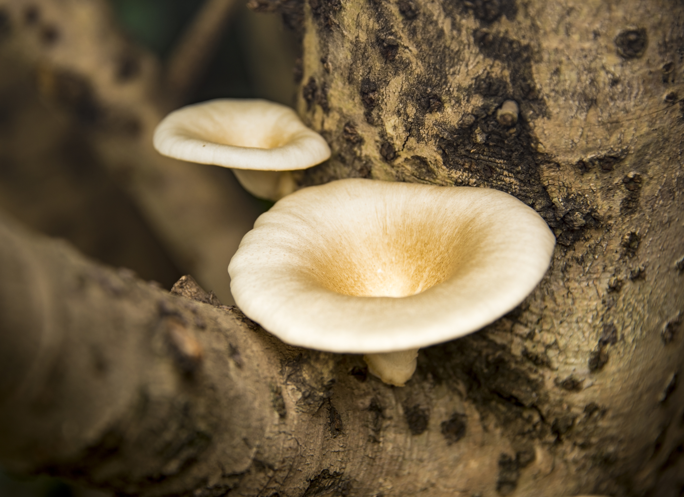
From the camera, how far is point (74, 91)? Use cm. 21.0 centimeters
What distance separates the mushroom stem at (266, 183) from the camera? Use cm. 15.4 centimeters
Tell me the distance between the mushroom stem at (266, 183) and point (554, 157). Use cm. 7.3 centimeters
